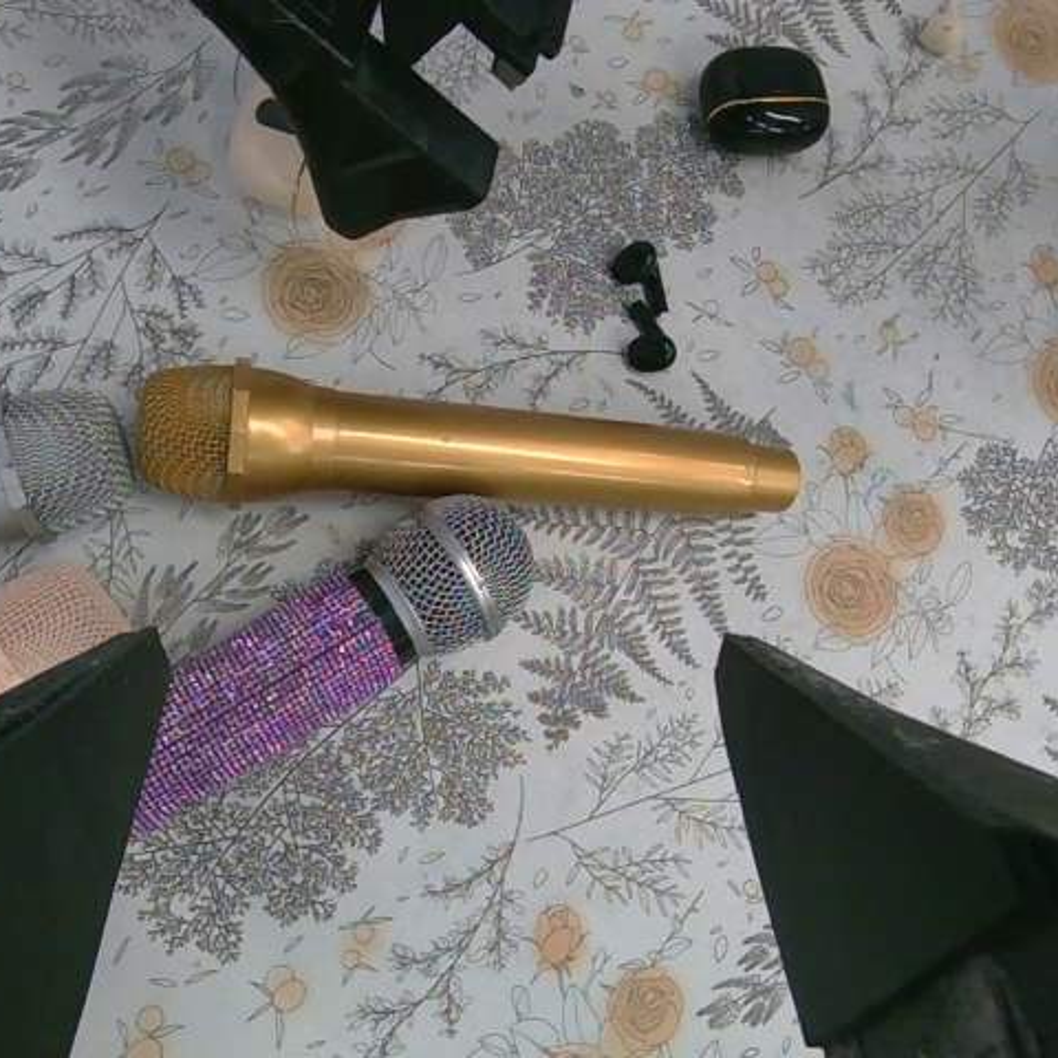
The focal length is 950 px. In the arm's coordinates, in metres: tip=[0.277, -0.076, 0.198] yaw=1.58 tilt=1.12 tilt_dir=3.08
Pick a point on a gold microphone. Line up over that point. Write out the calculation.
Gold microphone: pixel (247, 435)
Where the gripper would land: (357, 719)
Offset right in the image: about -0.039 m
Offset up in the image: about 0.084 m
Image right, in the arm's axes = (cos(yaw), sin(yaw)) = (cos(1.58), sin(1.58)) = (-0.009, 1.000)
Image up, in the arm's axes = (-sin(yaw), cos(yaw)) = (-1.000, -0.009)
Move = offset right * image right + offset up * image up = -0.039 * (-0.009, 1.000) + 0.084 * (-1.000, -0.009) = (-0.084, -0.040) m
Target = tip + move = (0.277, -0.076) + (-0.084, -0.040) = (0.193, -0.116) m
Distance to move = sqrt((-0.084)^2 + (-0.040)^2) = 0.093 m
Already lined up (within 0.02 m)? 0.093 >= 0.02, so no
